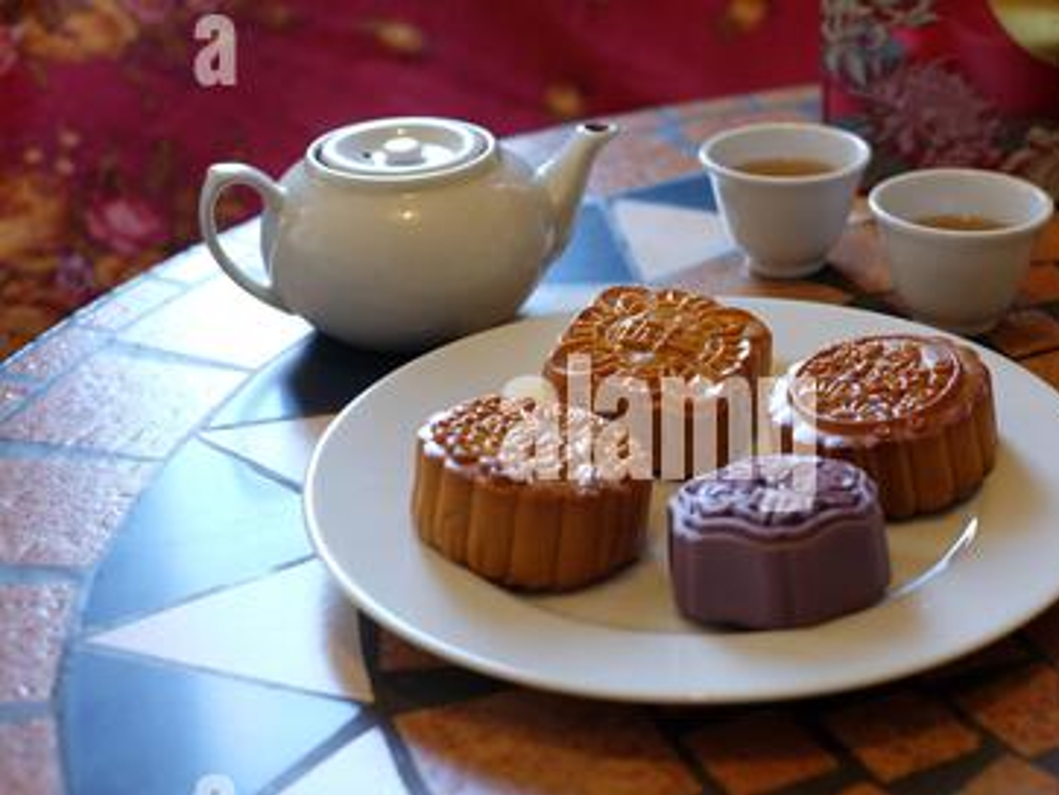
From the camera's viewpoint, the farther of the white teacup seen at 958,255 and the golden brown mooncake seen at 528,492 is the white teacup.
The image puts the white teapot seen at 408,229 at a depth of 90 centimetres.
The white ceramic plate seen at 639,609 is at a depth of 77 centimetres.
The distance between the lens and the purple hexagonal mooncake seen at 776,542 is 73 centimetres.
The distance from the camera to the teapot lid seen at 402,147 comes out to 92 centimetres.
